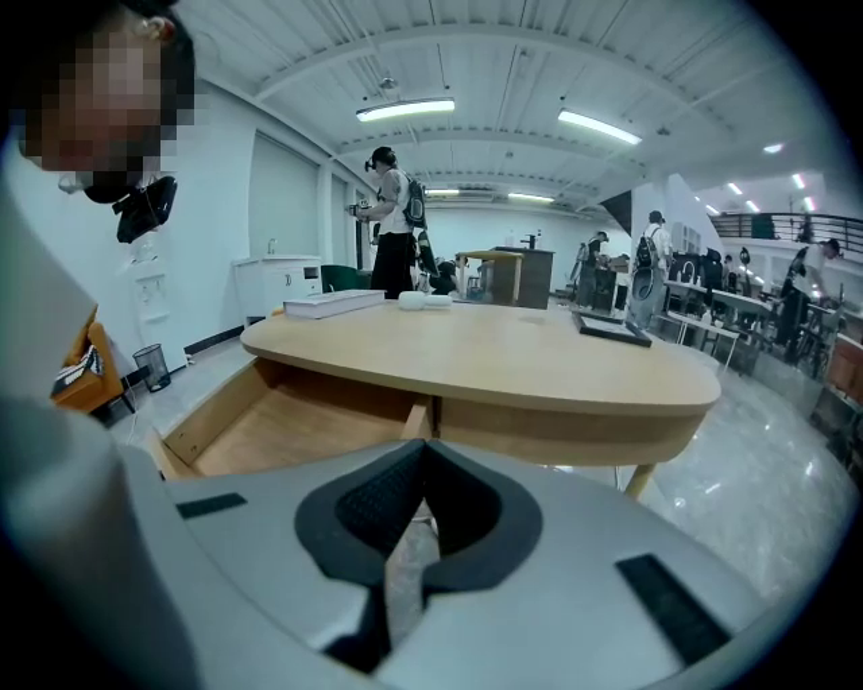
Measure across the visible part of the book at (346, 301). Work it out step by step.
Real span ≈ 28.1 cm
Edges: (285, 311), (383, 296)
Span in the image = √((383 - 285)² + (311 - 296)²) = 99 px
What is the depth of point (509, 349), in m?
0.28
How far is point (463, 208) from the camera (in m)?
4.82
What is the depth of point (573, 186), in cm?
346.8
